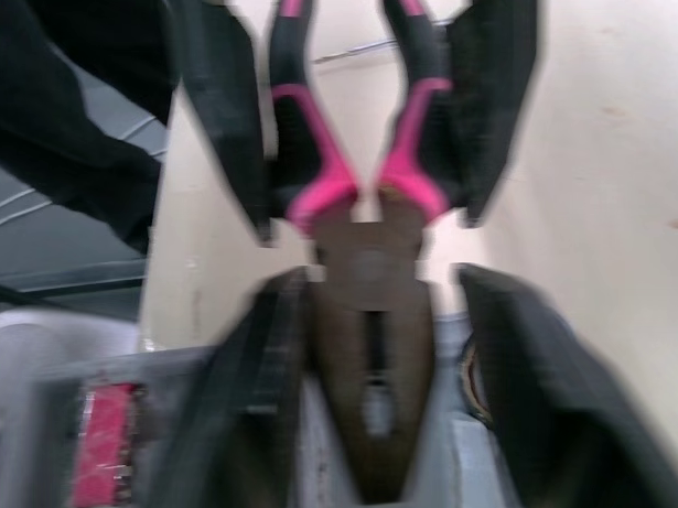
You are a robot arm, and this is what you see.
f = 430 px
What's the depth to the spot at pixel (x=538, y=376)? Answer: about 2.4 inches
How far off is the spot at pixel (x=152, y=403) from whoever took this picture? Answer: about 7.9 inches
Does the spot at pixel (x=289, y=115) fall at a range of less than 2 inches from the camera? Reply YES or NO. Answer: NO
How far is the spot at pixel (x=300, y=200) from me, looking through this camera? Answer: about 4.0 inches
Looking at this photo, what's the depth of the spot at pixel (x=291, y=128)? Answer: about 4.3 inches
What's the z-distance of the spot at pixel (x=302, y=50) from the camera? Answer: about 4.6 inches
